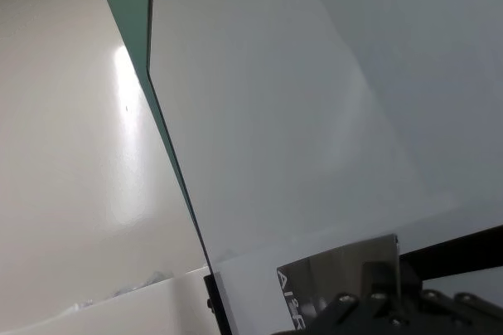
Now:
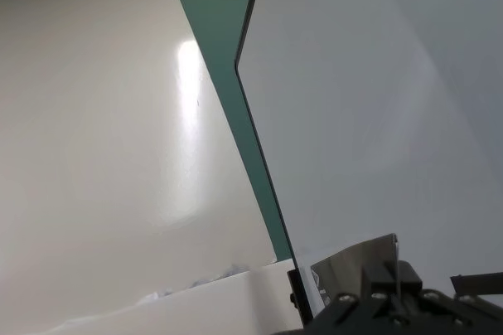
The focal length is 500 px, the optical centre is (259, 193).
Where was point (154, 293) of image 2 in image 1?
[75, 305]
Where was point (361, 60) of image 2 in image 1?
[231, 69]
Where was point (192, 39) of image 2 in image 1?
[122, 44]
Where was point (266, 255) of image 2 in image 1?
[192, 262]
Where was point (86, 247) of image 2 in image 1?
[6, 258]
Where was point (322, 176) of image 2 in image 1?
[218, 182]
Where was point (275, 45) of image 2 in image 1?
[172, 52]
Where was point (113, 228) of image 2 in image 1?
[35, 238]
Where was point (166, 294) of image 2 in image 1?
[87, 305]
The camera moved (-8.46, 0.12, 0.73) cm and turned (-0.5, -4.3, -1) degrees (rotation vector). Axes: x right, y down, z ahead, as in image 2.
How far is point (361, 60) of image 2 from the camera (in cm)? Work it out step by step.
Same point in image 1: (231, 69)
Lens distortion: small
Corrected for the turn = (231, 69) rotated by (0.5, 4.3, 1) degrees = (271, 64)
Shift in x = 271 - 361 = -90 px
Pixels from centre = 271 - 259 = 12 px
Depth = (focal length * move right - pixels from centre * move ahead) / shift = (500 * (-8.46) - 12 * 0.73) / (-90) = (-4230 - 8.76) / (-90) = -4238.76 / (-90) = 47.1 cm
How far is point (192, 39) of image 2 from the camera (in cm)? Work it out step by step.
Same point in image 1: (122, 44)
Lens distortion: small
Corrected for the turn = (122, 44) rotated by (0.5, 4.3, 1) degrees = (164, 40)
Shift in x = 164 - 192 = -28 px
Pixels from centre = 164 - 259 = -95 px
Depth = (focal length * move right - pixels from centre * move ahead) / shift = (500 * (-8.46) - (-95) * 0.73) / (-28) = (-4230 - (-69.35)) / (-28) = -4160.65 / (-28) = 148.6 cm
